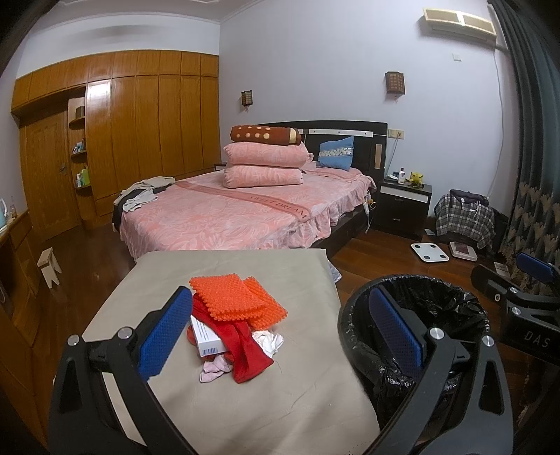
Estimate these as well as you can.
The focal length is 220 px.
Query: Distance of the pink bed at <228, 217> from the lens?
[a] 3.4 feet
[b] 6.8 feet
[c] 13.5 feet
Result: a
Query: Distance of the white box at <207, 336> from the lens?
[a] 1.9 feet
[b] 0.9 feet
Result: b
Query: Distance of the wooden wardrobe at <140, 133> from the lens?
[a] 4.2 feet
[b] 7.9 feet
Result: b
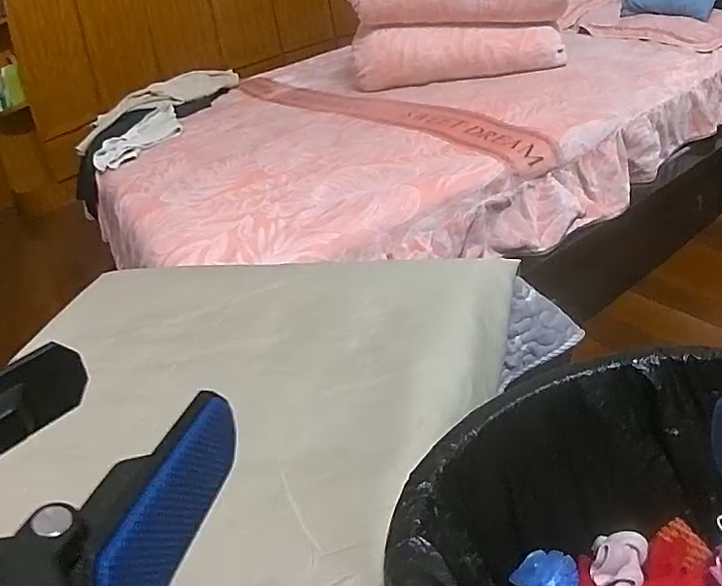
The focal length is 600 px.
Query: Distance of the black liner at <600, 416> from the lens?
[a] 1.4 feet
[b] 2.5 feet
Result: a
Query: Distance of the beige cloth at <279, 368> from the lens?
[a] 3.5 feet
[b] 1.8 feet
Result: b
Query: Distance of the pink bed at <396, 164> from the lens?
[a] 7.3 feet
[b] 3.6 feet
[c] 14.7 feet
[d] 1.8 feet
Result: b
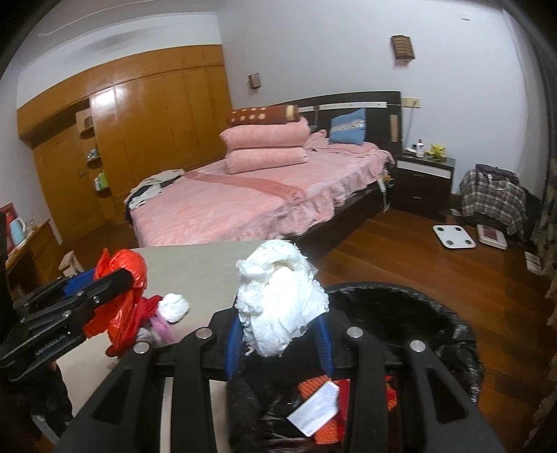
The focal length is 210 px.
Query: Distance of the nightstand at <423, 181> from the lens?
[a] 4.4 feet
[b] 2.1 feet
Result: a
Query: Distance of point <322, 194> from the lens?
[a] 3.6 feet
[b] 2.6 feet
Result: a
Query: Distance of the small white-pink wad at <172, 308> from the lens?
[a] 1.1 feet
[b] 0.5 feet
Result: a
